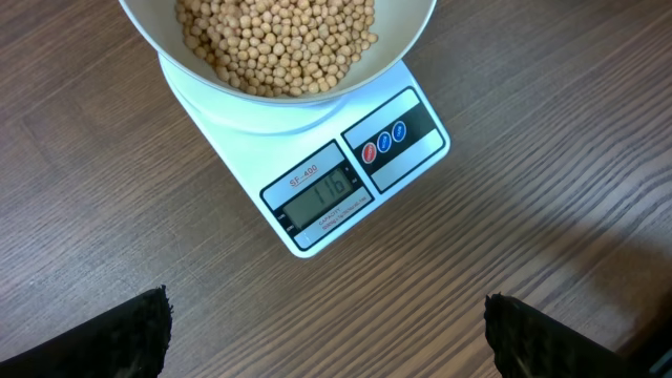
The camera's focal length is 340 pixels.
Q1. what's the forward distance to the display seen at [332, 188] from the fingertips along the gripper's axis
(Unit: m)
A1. 0.157

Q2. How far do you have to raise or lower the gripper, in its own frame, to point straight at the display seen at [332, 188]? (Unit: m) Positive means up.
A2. -0.038

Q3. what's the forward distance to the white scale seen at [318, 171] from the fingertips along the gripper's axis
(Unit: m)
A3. 0.158

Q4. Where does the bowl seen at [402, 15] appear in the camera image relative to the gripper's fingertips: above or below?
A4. Above.

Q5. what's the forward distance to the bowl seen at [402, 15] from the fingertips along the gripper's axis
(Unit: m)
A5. 0.165

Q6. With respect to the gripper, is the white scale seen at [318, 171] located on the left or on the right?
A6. left

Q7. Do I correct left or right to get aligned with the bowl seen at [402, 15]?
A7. right

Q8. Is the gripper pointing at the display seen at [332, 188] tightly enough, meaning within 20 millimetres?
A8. Nope.

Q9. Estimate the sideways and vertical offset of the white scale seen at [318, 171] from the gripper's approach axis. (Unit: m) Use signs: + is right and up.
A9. (-0.012, -0.025)

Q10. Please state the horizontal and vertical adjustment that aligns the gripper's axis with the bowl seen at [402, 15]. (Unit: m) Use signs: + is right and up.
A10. (0.041, 0.077)

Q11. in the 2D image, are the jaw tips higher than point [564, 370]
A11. Yep.

